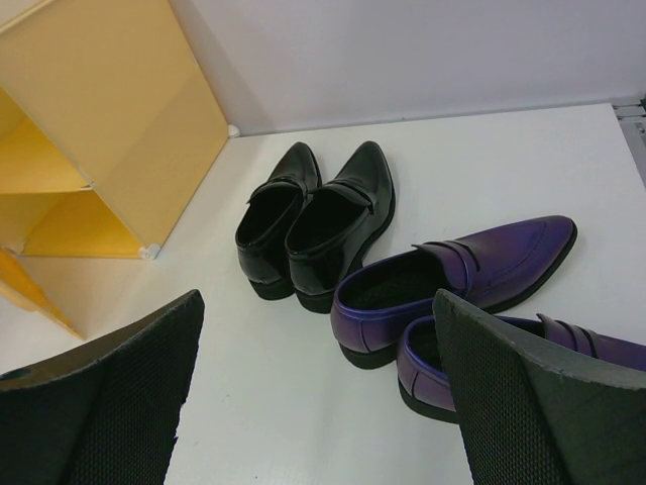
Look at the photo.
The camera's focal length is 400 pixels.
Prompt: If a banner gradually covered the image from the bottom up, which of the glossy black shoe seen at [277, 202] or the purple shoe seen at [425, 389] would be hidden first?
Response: the purple shoe

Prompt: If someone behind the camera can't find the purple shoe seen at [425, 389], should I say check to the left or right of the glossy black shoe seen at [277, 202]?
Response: right

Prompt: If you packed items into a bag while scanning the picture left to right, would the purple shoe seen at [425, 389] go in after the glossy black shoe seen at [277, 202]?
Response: yes

